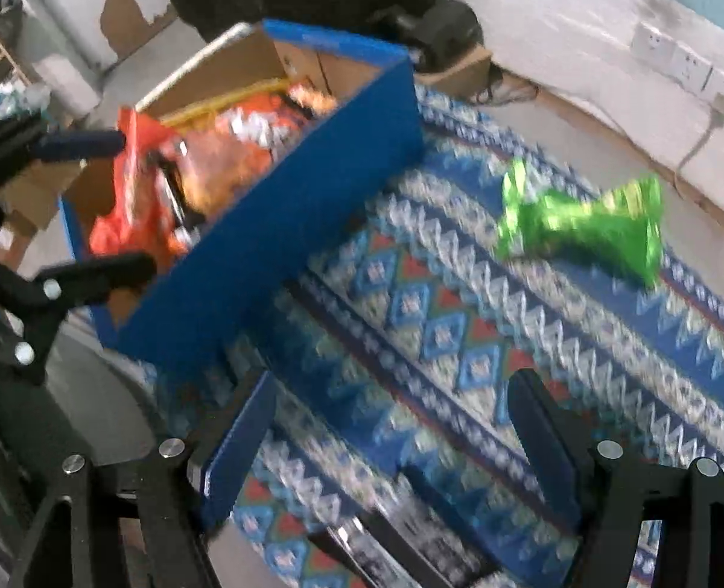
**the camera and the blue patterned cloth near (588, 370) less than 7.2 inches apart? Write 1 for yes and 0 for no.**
0

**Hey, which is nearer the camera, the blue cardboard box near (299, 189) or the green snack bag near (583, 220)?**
the green snack bag

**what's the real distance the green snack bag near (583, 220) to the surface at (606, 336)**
around 3.8 inches

